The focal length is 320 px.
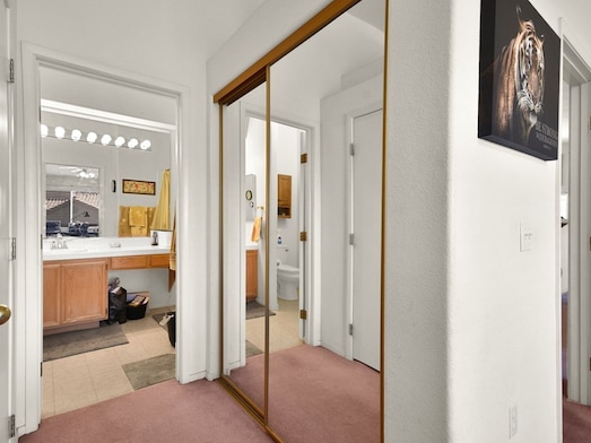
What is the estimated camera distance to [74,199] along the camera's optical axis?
10.6 feet

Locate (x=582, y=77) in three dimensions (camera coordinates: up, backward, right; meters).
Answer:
(0.90, -2.13, 1.77)

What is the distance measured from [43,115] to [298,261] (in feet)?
10.2

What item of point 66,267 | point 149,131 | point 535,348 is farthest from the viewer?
point 149,131

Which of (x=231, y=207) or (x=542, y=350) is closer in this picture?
(x=542, y=350)

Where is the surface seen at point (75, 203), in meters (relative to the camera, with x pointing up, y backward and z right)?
(0.19, -3.25, -2.41)

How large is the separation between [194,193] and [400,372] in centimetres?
176

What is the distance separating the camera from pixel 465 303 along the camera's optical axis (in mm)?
1037

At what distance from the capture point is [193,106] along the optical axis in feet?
7.50

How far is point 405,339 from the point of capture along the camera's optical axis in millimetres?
1091

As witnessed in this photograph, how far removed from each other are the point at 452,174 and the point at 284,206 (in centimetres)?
124

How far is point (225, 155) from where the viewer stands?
232 centimetres

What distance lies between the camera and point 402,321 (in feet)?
3.59

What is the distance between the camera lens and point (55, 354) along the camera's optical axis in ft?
8.40

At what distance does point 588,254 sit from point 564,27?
4.65 ft

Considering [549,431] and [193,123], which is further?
[193,123]

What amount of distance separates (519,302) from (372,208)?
0.68 m

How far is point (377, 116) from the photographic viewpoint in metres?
1.46

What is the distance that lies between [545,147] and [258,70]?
1.49 metres

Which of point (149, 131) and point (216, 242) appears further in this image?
point (149, 131)

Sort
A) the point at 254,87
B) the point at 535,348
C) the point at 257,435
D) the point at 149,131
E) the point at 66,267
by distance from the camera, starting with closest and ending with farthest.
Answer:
the point at 535,348, the point at 257,435, the point at 254,87, the point at 66,267, the point at 149,131

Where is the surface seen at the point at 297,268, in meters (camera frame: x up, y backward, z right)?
(-0.31, -2.11, 0.01)

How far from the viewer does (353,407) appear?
166 centimetres
